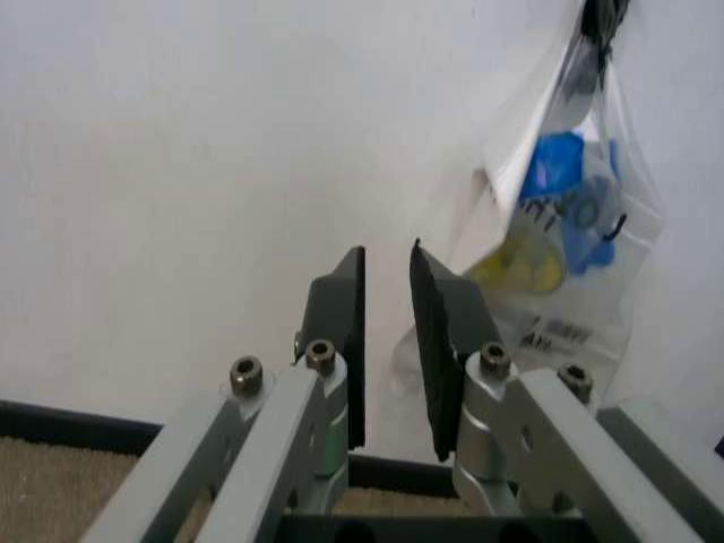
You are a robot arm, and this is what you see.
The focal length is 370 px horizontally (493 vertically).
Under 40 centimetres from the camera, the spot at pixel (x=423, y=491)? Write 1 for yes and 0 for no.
0

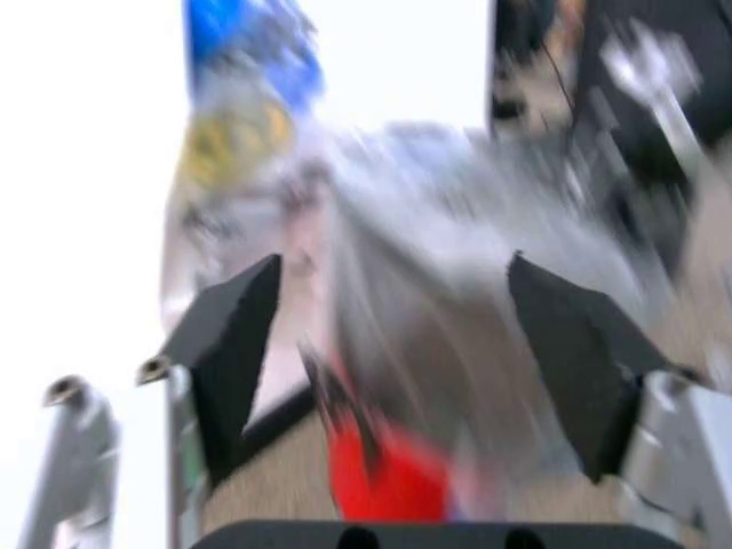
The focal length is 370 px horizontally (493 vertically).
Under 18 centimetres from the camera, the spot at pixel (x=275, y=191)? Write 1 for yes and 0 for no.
0

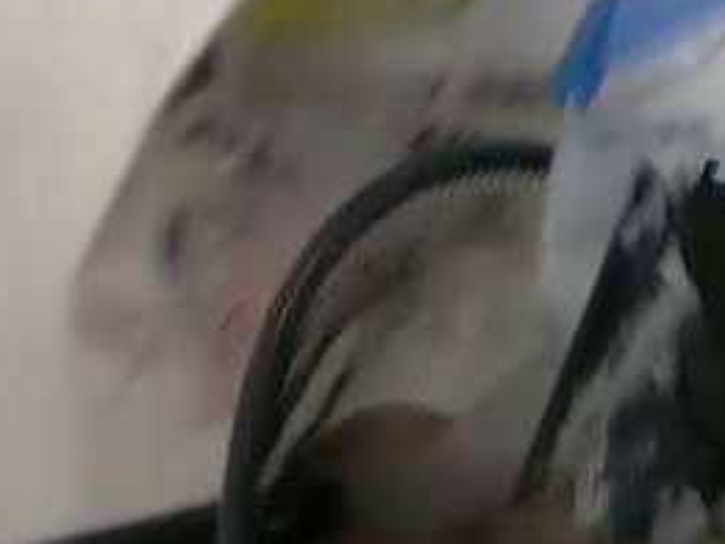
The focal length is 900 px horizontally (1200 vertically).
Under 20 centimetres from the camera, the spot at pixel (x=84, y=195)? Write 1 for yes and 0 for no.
0

